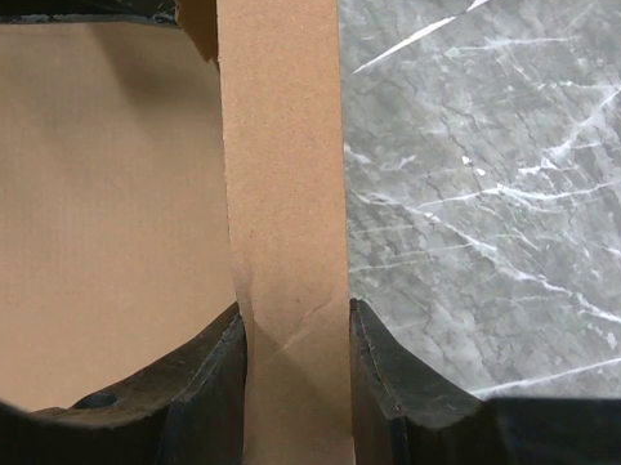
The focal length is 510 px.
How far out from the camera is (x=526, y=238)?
274 mm

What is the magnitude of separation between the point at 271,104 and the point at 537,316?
0.22m

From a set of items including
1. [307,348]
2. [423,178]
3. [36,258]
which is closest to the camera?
[307,348]

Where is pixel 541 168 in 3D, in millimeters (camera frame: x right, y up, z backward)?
(126, 35, -275)

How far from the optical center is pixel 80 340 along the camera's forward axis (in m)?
0.24

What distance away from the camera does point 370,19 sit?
265mm

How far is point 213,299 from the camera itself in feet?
0.82

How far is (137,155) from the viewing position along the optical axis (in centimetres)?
24.7

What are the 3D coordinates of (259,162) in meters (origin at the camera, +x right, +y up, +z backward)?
(-0.012, 0.017, -0.123)

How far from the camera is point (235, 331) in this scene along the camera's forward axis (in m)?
0.11

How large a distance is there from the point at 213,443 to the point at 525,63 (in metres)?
0.27

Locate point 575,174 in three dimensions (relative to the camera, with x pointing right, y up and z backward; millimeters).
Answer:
(146, 32, -277)

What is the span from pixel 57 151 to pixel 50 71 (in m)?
0.04

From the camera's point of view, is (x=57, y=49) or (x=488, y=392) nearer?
(x=57, y=49)

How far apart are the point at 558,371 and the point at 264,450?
0.21 metres

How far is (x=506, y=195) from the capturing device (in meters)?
0.27

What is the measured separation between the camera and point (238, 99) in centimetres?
12.2

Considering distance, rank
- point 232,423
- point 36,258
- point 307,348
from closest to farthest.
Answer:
point 232,423
point 307,348
point 36,258

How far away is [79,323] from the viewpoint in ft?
0.80

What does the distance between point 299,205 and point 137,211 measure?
146mm

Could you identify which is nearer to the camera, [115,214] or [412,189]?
[115,214]

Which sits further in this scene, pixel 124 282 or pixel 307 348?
pixel 124 282

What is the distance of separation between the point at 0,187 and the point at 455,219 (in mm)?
226
